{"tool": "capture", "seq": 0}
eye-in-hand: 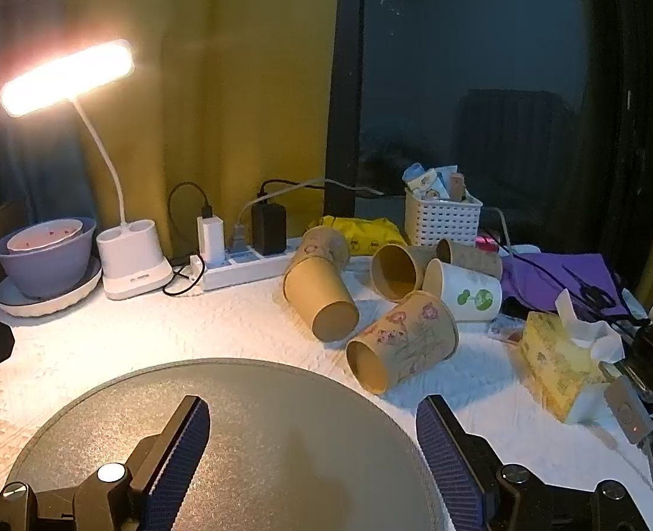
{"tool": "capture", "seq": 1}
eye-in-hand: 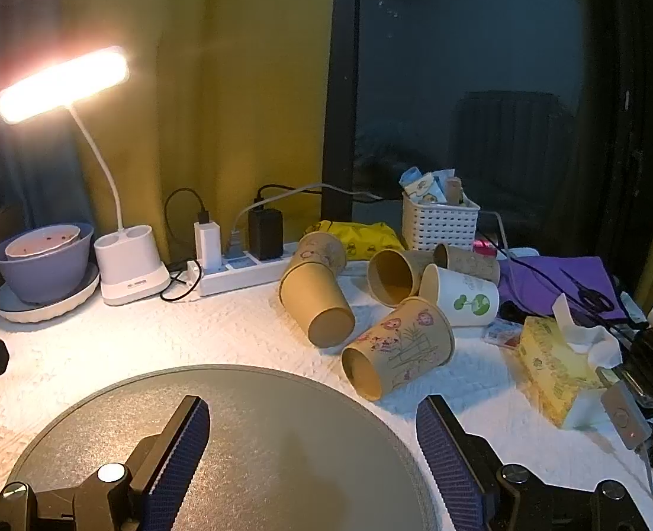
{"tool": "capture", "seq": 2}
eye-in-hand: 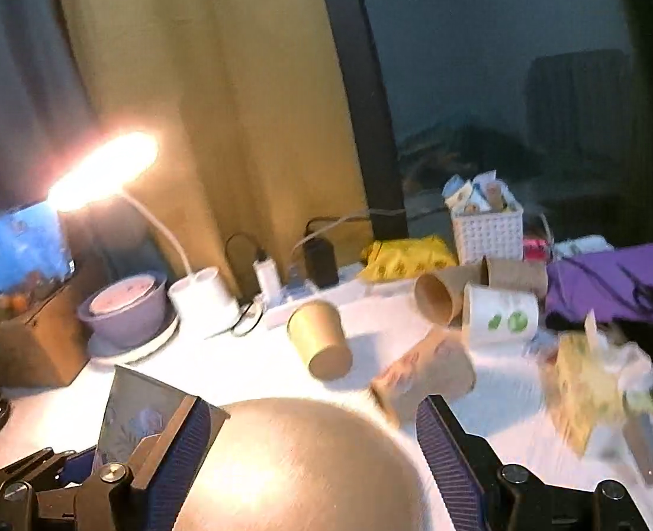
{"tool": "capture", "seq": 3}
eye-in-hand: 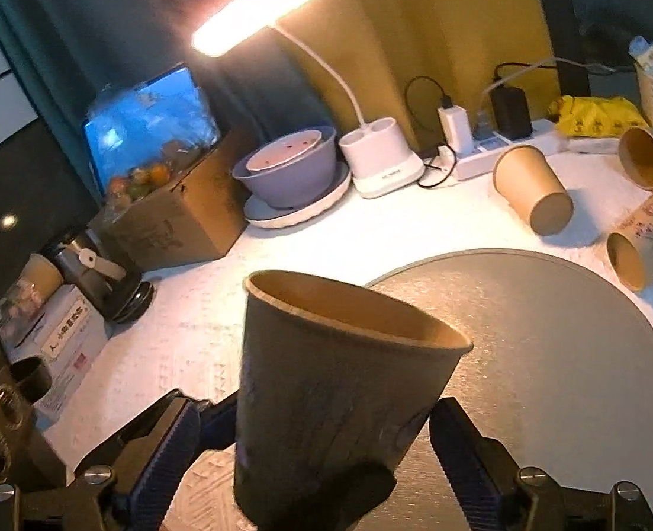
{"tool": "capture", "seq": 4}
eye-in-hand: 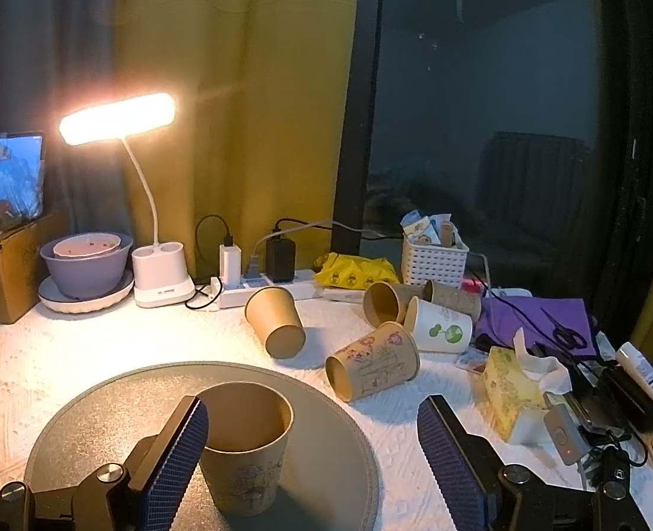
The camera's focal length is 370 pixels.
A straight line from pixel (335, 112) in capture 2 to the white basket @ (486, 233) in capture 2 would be 0.27 m long.
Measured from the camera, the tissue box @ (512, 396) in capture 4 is 0.33 m away.
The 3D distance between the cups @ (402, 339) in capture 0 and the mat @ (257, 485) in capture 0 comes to 0.16 m.
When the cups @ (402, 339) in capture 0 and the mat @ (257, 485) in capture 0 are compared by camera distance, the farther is the cups.
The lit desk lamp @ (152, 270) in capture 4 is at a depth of 0.56 m.
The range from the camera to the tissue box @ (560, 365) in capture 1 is 0.28 m.
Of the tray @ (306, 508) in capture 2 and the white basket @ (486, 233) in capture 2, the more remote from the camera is the white basket.
